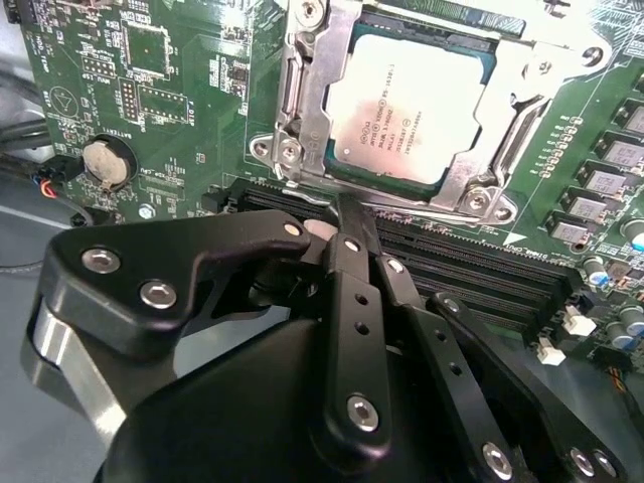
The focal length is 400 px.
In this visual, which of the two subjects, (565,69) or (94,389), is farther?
(565,69)

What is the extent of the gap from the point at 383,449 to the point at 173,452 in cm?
3.1

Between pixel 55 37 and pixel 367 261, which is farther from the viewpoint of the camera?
pixel 55 37

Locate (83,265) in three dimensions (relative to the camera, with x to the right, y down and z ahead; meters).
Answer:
(-0.042, 0.005, 0.069)

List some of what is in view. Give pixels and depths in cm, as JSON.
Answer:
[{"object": "metal-framed socket", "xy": [293, 101], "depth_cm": 13.5}, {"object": "cpu", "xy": [403, 110], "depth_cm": 12.7}, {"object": "coin battery", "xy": [107, 162], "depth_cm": 16.8}]

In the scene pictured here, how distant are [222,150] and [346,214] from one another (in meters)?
0.06

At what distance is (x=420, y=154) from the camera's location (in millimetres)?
135

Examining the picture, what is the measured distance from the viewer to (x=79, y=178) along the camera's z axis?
0.609 feet

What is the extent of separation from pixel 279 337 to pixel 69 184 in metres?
0.16

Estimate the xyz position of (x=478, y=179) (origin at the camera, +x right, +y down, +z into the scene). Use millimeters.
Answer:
(56, -21, 140)

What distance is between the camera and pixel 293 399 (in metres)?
0.07

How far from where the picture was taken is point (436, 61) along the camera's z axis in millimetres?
117

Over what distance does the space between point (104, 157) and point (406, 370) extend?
0.489 feet

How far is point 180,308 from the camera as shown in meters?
0.07

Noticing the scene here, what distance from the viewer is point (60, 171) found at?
170 millimetres

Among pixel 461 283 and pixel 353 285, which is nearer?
pixel 353 285

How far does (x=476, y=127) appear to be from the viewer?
4.99 inches

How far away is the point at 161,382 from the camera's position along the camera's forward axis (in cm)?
6.9
